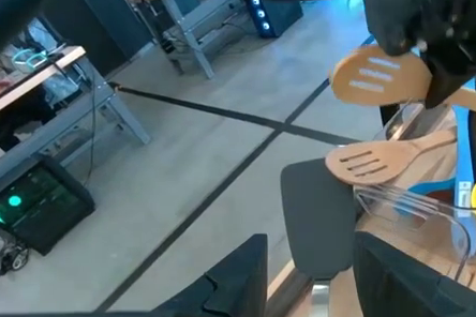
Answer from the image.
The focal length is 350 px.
Operator: If your eyes travel down the frame, which of the black spatula at (318, 224) or the blue spoon at (464, 176) is the final one they meet?
Options: the black spatula | the blue spoon
Robot: the black spatula
Operator: If someone meant to list the black spatula at (318, 224) and the blue spoon at (464, 176) from right to left but mistakenly went left to right, which would they name first, the black spatula at (318, 224) or the blue spoon at (464, 176)?
Options: the blue spoon | the black spatula
Robot: the black spatula
Operator: If the photo were rotated 180 degrees, which side of the slotted blade at (376, 79) would the blue spoon at (464, 176) be on, right or left?
Options: left | right
Robot: left
Operator: In the camera image, does the slotted blade at (376, 79) fail to be on the gripper's right?
Options: no | yes
Robot: no
